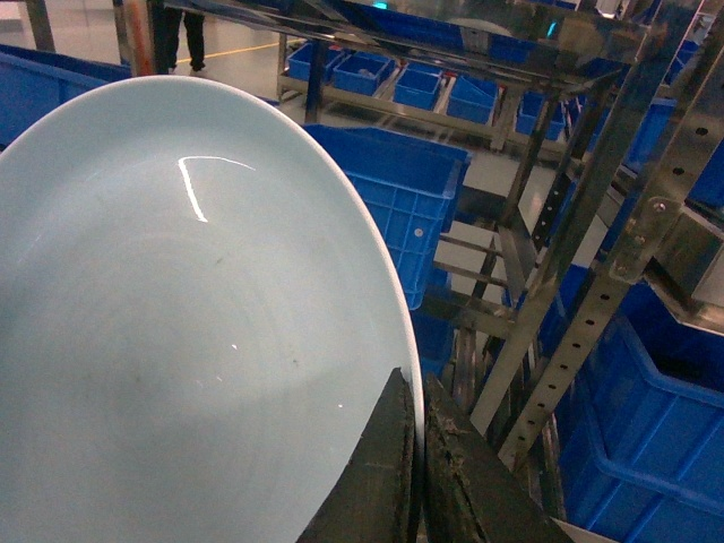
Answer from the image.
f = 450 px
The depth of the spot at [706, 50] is 49.7 centimeters.
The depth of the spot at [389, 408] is 8.2 centimeters.
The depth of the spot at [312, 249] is 11.7 centimeters.
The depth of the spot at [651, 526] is 70.6 centimeters.
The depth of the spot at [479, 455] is 7.3 centimeters.
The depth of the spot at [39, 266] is 14.3 centimeters.
